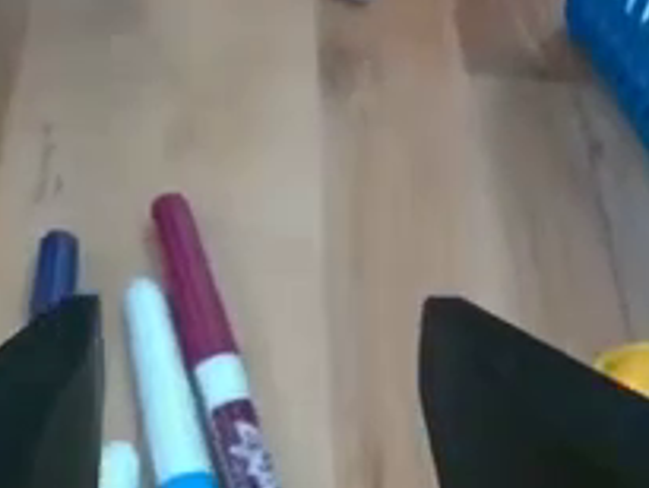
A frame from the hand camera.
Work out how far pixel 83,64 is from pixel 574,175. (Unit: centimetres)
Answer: 14 cm.
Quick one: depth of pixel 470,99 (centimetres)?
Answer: 31 cm.
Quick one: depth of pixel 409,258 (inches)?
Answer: 11 in.
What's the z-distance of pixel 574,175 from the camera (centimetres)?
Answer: 30 cm.
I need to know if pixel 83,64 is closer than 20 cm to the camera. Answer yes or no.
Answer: No.
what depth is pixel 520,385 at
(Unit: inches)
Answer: 3 in.
